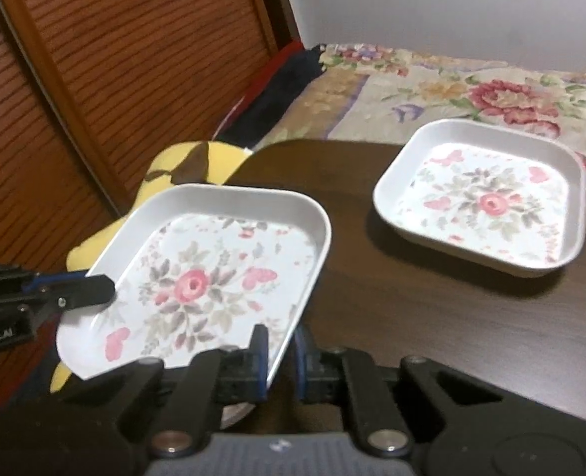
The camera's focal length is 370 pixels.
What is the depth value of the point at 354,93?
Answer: 38.3 inches
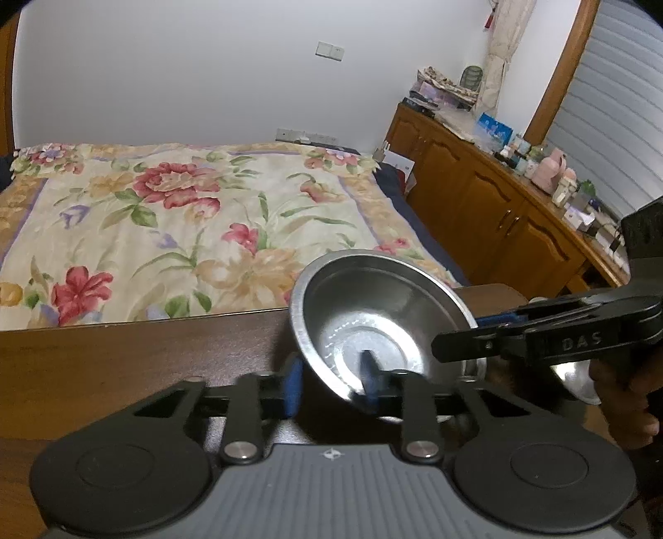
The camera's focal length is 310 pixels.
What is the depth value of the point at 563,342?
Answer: 4.6 inches
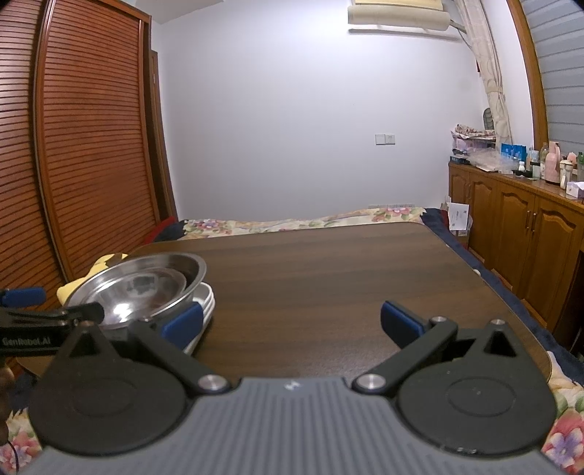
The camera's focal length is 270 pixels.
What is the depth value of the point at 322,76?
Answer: 77.1 inches
